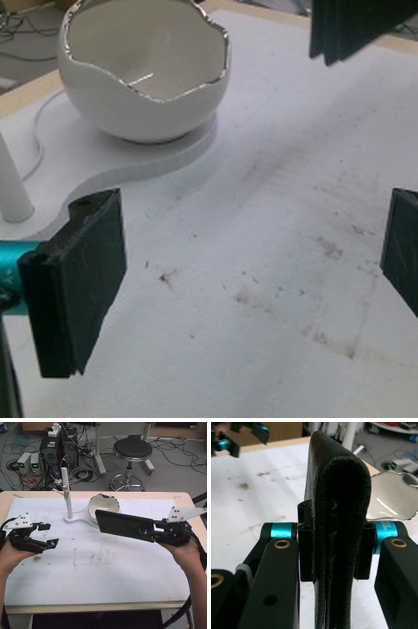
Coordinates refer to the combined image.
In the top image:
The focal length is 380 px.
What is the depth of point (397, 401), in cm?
19.4
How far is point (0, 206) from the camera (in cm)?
24.6
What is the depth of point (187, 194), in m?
0.300
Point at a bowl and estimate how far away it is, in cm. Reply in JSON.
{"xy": [148, 73], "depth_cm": 35.2}
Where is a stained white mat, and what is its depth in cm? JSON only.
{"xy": [305, 216], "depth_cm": 28.8}
